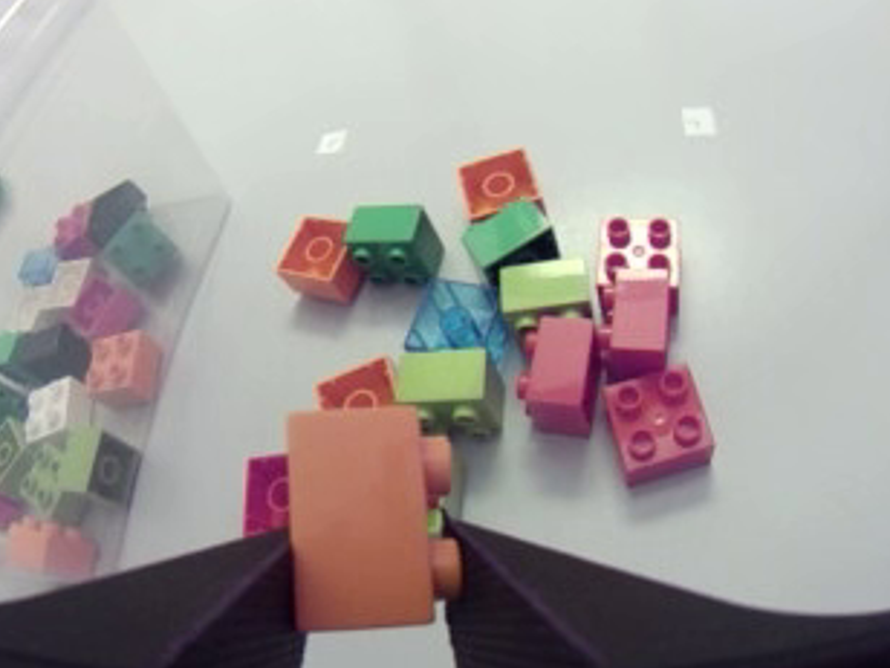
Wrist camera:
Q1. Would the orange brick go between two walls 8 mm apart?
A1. No

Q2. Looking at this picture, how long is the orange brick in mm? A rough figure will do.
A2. 31

